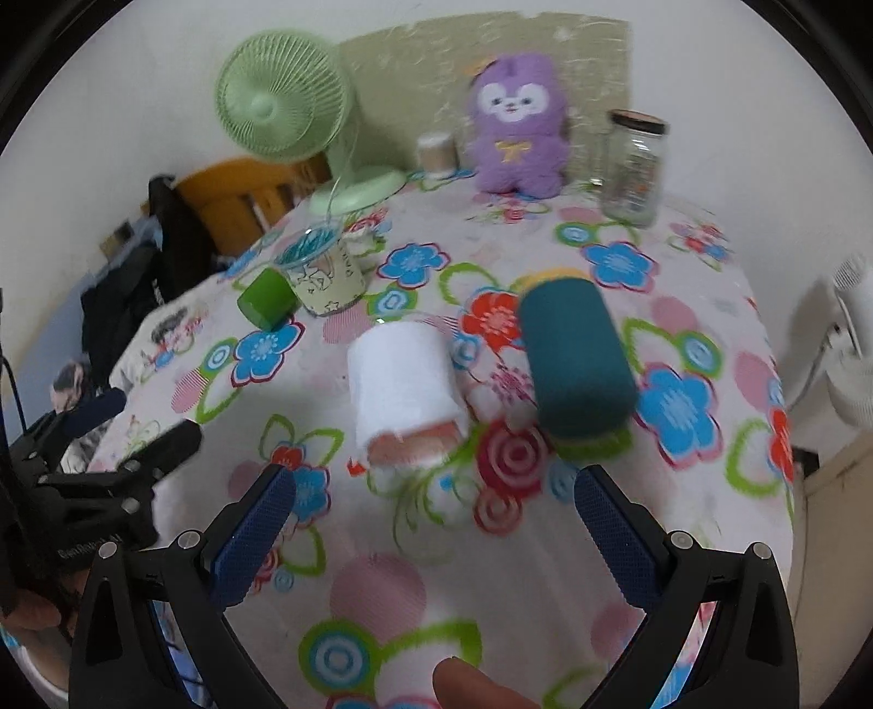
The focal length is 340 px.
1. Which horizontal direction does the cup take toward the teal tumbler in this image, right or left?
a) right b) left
a
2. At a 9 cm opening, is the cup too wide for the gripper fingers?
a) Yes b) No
b
